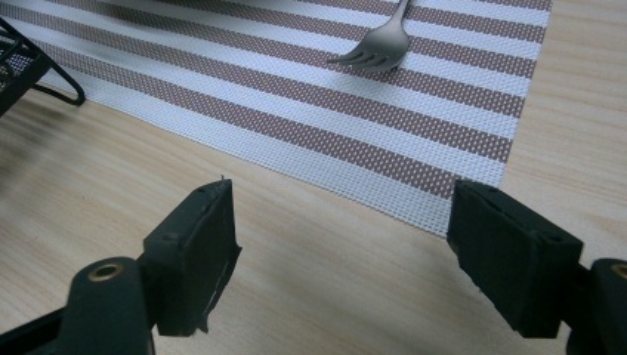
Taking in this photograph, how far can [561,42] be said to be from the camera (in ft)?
0.48

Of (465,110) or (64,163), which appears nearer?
(465,110)

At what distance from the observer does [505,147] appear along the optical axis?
12.6 centimetres

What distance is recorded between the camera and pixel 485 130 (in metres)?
0.13

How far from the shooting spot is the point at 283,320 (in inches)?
4.33

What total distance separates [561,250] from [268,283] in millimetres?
88

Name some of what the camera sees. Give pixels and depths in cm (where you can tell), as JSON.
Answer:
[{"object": "fork", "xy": [377, 48], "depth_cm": 15.5}, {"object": "wire caddy", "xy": [30, 62]}, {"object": "placemat", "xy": [311, 95], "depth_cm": 15.3}]

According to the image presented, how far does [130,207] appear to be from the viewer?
5.53 inches

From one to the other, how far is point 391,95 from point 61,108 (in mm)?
179

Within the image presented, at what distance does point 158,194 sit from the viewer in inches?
5.57

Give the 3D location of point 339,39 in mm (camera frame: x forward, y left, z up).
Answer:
(168, -14, 72)

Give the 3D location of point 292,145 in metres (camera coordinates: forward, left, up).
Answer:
(0.142, 0.009, 0.014)

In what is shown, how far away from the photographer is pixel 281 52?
17.0 centimetres

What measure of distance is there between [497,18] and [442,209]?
10.8cm

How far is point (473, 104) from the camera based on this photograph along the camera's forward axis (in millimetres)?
137

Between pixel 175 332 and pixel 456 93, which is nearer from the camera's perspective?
pixel 175 332

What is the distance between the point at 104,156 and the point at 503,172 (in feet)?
0.58

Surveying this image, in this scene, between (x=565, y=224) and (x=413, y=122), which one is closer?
(x=565, y=224)
